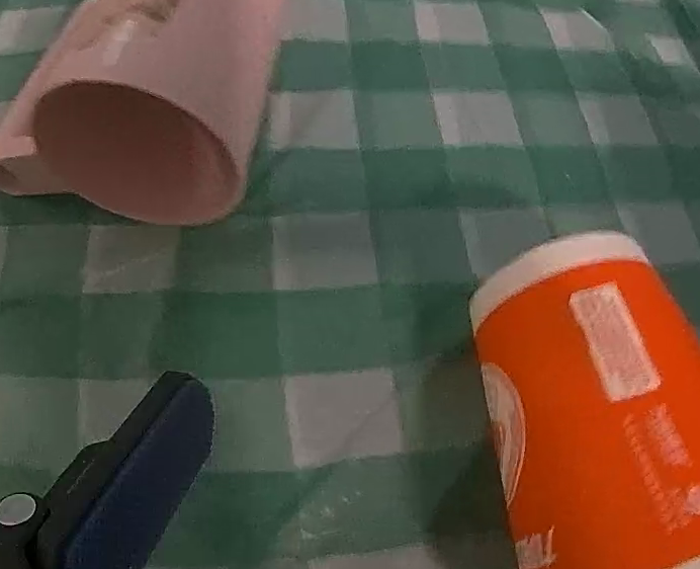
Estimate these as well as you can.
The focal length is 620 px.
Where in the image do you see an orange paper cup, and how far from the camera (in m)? (614, 444), 0.129 metres
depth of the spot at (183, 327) 0.198 metres, roughly.
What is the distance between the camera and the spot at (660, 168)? The spot at (660, 168) sits about 0.243 metres away.
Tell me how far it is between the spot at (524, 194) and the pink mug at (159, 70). Somewhere around 0.143 metres.
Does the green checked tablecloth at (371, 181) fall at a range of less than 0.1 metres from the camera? No
